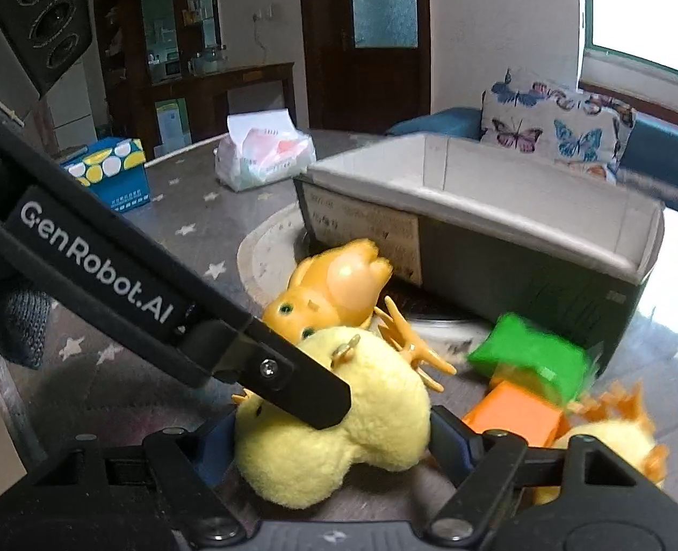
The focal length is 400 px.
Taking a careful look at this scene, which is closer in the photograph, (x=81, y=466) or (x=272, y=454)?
(x=81, y=466)

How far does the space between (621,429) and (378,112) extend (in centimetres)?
246.6

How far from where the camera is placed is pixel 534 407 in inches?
6.32

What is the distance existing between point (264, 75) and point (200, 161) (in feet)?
6.111

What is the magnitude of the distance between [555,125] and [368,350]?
5.304 ft

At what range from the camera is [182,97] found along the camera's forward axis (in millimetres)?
2027

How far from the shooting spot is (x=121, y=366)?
232 millimetres

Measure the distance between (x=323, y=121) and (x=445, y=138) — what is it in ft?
7.160

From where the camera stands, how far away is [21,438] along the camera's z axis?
0.576 ft

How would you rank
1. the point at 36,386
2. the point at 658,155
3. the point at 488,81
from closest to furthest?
the point at 36,386 → the point at 658,155 → the point at 488,81

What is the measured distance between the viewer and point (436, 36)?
175.7cm

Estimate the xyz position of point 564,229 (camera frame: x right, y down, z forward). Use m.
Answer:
(0.230, -0.052, 0.361)

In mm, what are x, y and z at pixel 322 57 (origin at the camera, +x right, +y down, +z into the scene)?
(-99, -1380, 2235)

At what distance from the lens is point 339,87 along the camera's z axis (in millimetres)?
2395

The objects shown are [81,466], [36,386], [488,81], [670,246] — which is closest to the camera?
[81,466]

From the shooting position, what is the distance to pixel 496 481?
0.219 feet

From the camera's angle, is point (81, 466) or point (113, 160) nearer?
point (81, 466)

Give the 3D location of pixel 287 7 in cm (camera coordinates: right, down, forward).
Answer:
(-32.2, -173.0, 211.0)

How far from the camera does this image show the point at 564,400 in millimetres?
164

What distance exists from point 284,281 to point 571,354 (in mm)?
214

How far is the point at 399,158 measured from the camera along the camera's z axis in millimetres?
421

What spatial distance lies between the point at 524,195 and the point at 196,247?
33.3cm

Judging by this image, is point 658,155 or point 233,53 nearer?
point 658,155
